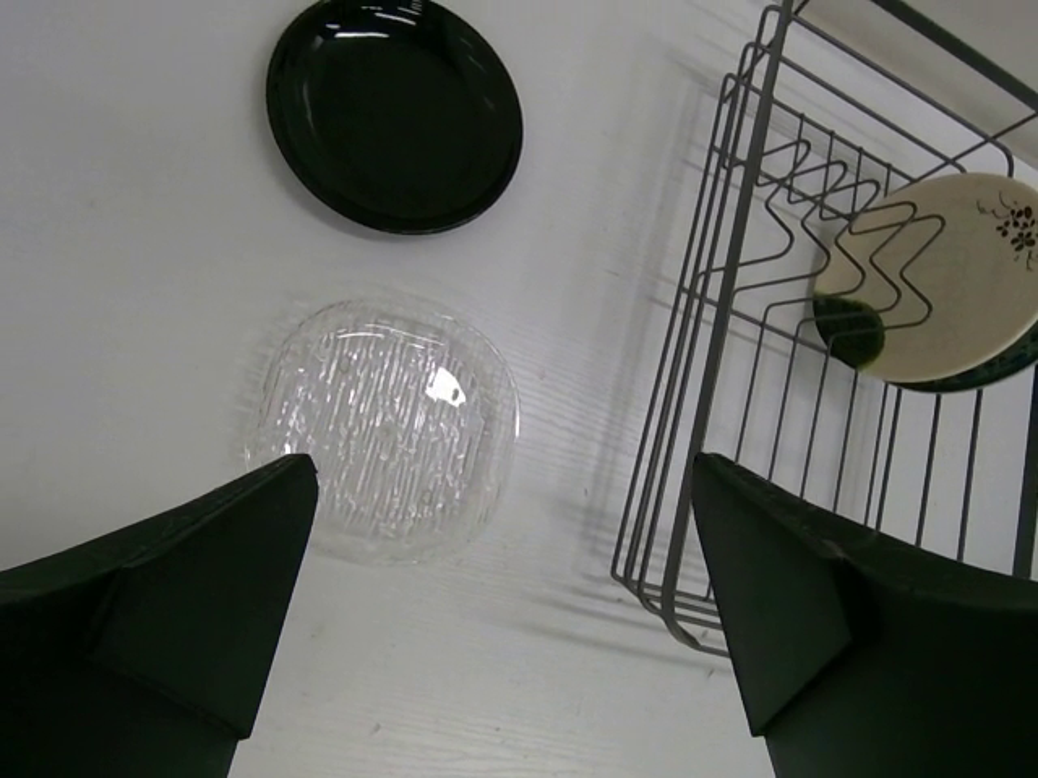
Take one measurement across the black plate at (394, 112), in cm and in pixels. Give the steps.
Real size ≈ 14.8 cm
Opposite edges: (270, 116), (521, 116)
Size in the image = 521 − 270 = 251 px
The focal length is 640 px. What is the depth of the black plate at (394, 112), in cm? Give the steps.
Depth = focal length × real size ÷ size in the image = 640 × 14.8 ÷ 251 = 37.7 cm
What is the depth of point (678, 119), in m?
0.458
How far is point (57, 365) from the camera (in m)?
0.314
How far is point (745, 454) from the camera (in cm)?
44.6
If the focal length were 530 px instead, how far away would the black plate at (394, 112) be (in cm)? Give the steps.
Depth = focal length × real size ÷ size in the image = 530 × 14.8 ÷ 251 = 31.3 cm
